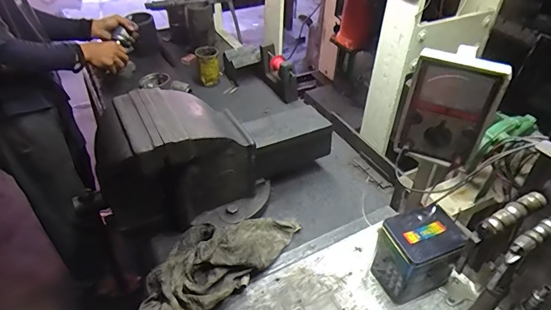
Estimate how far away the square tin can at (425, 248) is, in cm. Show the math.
Endpoints: (376, 280), (455, 222)
True size ≈ 17.7 cm
Size in the image = √((455 - 376)² + (280 - 222)²) = 98 px
Focal length ≈ 390 px
Depth = focal length · true size / size in the image = 390 · 17.7 / 98 = 70.4 cm
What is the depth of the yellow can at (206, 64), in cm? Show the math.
Endpoints: (204, 46), (212, 86)
True size ≈ 13.9 cm
Size in the image = √((212 - 204)² + (86 - 46)²) = 41 px
Depth = focal length · true size / size in the image = 390 · 13.9 / 41 = 132.2 cm
